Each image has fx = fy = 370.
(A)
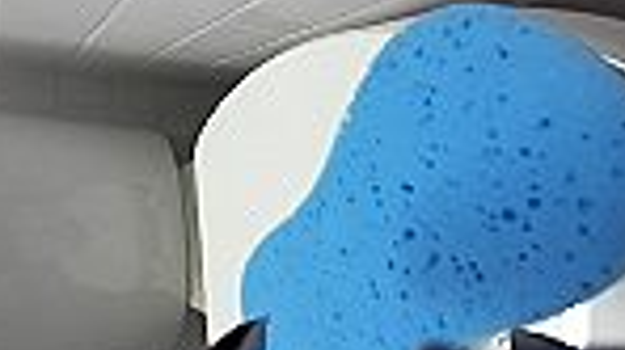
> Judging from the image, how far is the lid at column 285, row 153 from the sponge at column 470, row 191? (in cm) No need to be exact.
21
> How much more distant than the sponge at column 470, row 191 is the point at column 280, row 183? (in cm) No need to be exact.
20
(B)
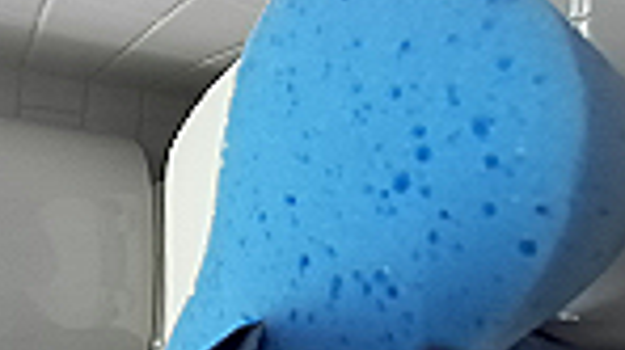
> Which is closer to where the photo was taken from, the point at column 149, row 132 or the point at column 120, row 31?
point at column 120, row 31
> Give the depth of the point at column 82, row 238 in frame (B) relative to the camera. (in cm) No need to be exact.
39
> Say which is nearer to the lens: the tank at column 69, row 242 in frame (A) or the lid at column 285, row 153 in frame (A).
lid
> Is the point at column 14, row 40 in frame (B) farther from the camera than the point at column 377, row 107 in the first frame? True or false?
True.
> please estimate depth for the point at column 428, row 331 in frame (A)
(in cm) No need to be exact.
15
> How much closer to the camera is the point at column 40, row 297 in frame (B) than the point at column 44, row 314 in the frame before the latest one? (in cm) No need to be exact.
6
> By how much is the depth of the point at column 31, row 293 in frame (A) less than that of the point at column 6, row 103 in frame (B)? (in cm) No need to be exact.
8
